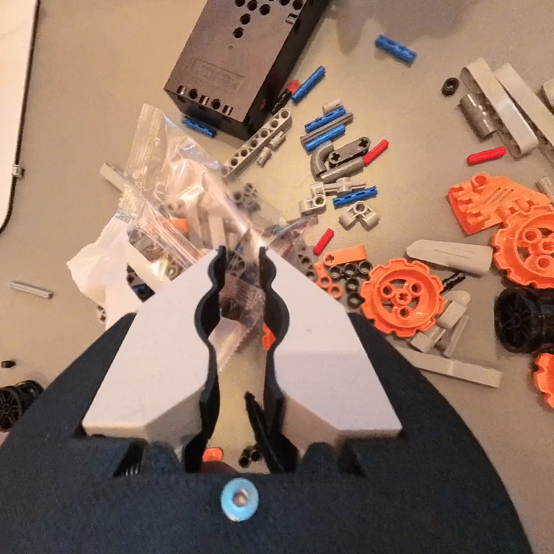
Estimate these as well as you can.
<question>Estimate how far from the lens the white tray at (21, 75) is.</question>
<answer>22.1 centimetres</answer>
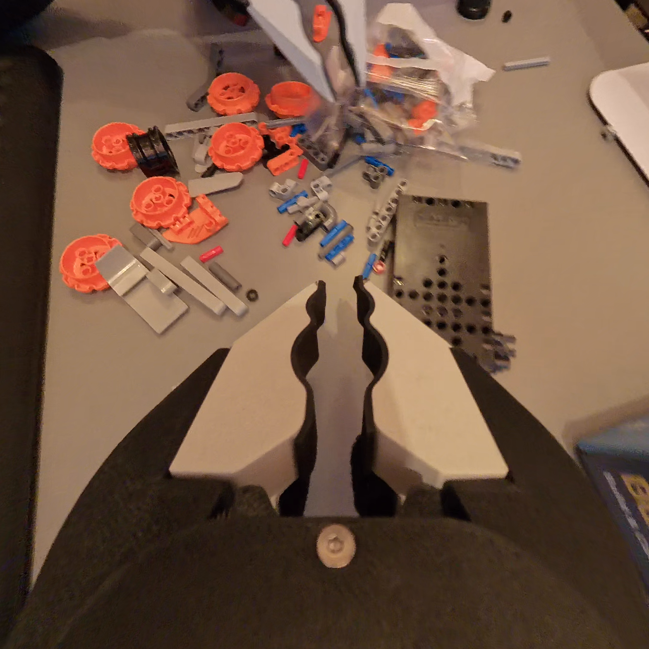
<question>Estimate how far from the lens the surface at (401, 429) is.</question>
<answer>7.2 centimetres</answer>
